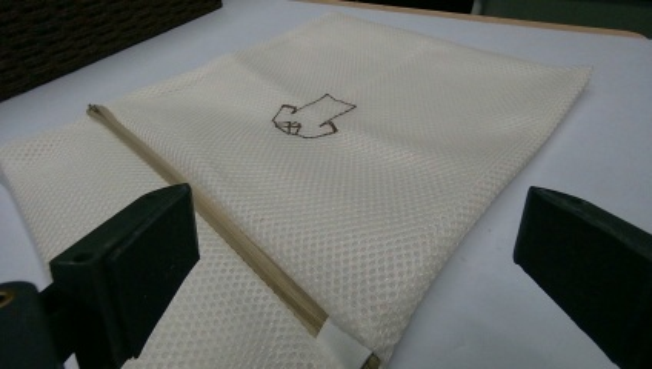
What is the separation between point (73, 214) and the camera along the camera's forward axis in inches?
8.11

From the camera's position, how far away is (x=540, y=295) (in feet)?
0.510

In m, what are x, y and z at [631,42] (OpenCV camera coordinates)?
(0.310, -0.144, 0.338)

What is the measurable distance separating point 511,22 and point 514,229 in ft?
1.081

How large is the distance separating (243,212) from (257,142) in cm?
7.3

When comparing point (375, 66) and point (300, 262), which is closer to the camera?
point (300, 262)

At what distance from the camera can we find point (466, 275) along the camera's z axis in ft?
0.540

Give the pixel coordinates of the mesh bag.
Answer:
(368,177)

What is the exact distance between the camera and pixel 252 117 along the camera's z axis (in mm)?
269

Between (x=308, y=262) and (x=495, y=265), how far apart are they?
0.310ft

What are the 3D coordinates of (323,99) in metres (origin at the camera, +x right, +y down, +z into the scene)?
(-0.001, -0.073, 0.285)

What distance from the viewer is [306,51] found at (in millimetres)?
356

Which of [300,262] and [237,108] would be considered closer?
[300,262]

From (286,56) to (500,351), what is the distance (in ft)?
1.037

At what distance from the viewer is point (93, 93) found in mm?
328

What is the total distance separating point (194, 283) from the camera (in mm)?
164

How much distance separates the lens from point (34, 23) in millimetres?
325

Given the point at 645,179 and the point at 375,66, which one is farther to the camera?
the point at 375,66
